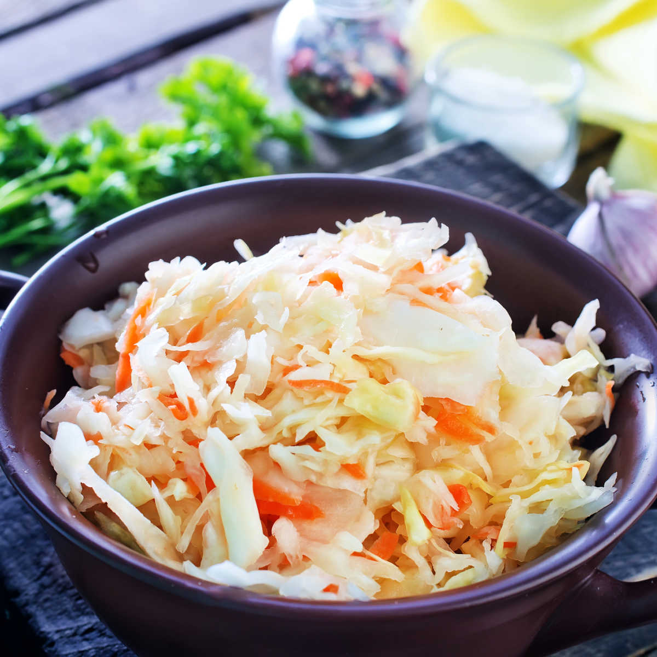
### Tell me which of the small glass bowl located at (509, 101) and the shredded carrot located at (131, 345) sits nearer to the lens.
The shredded carrot.

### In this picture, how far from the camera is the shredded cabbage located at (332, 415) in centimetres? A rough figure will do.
28 centimeters.

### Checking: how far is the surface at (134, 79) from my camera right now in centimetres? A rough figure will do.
52 centimeters.

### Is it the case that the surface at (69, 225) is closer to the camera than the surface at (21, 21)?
Yes.

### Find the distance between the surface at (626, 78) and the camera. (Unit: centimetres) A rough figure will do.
46 centimeters.

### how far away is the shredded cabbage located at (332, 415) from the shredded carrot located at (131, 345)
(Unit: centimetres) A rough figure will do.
5 centimeters.

